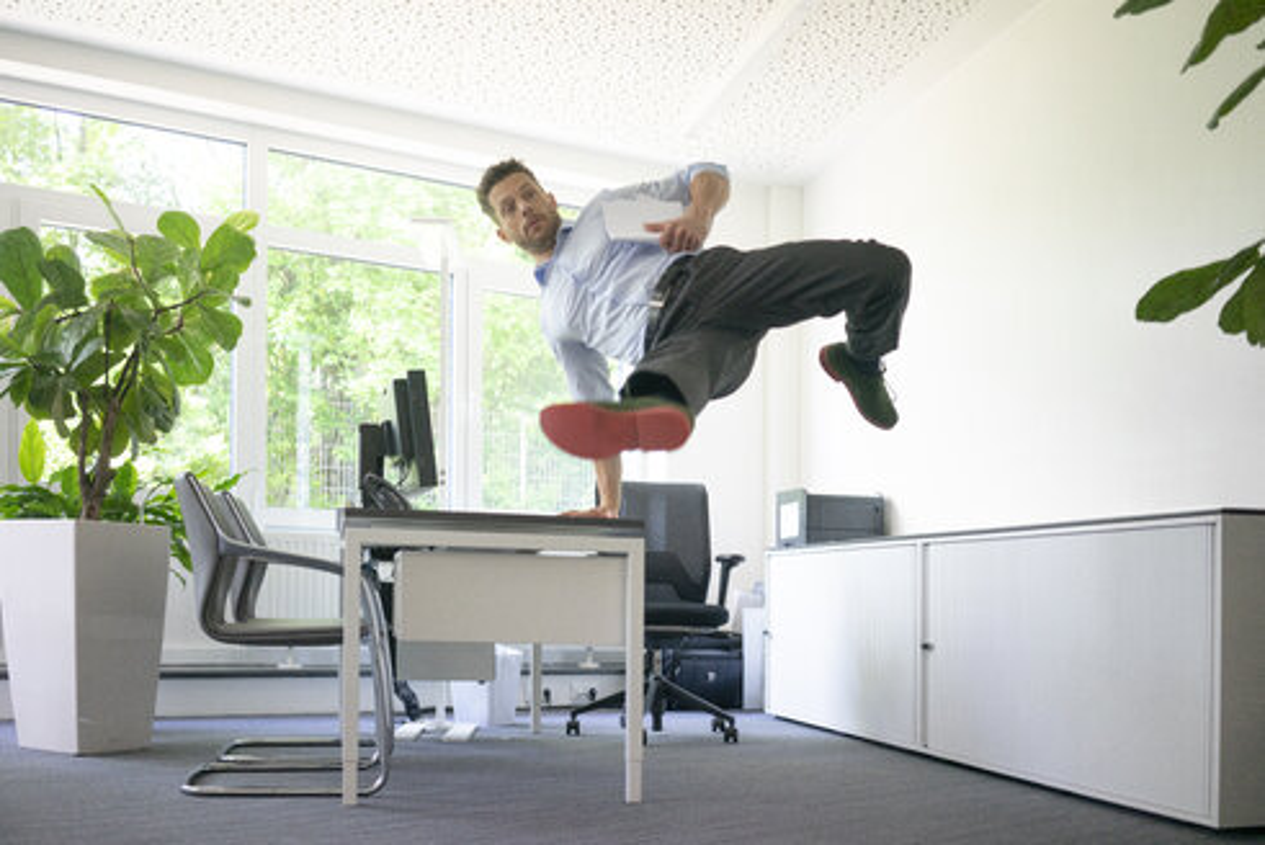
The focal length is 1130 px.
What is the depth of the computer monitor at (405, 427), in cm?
342.0
